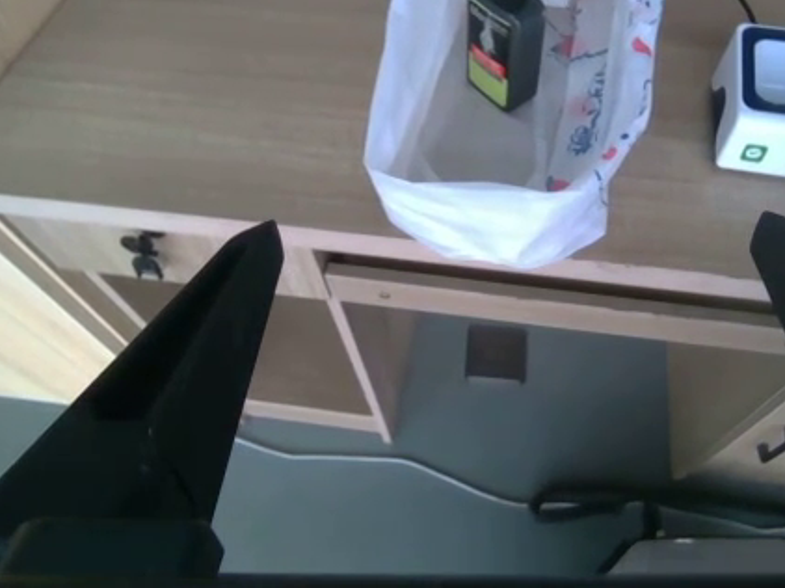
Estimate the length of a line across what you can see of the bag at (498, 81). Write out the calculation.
Physical size ≈ 18.3 cm
Opposite edges: (379, 63), (650, 105)
Apparent size = sqrt((650 - 379)^2 + (105 - 63)^2) = 274 px
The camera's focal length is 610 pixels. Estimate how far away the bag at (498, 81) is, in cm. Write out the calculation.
Depth = focal length * physical size / apparent size = 610 * 18.3 / 274 = 40.7 cm
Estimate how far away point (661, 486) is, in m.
1.012
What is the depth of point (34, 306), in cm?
67.8
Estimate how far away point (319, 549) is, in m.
0.976
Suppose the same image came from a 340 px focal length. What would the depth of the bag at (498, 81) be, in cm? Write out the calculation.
Depth = focal length * physical size / apparent size = 340 * 18.3 / 274 = 22.7 cm
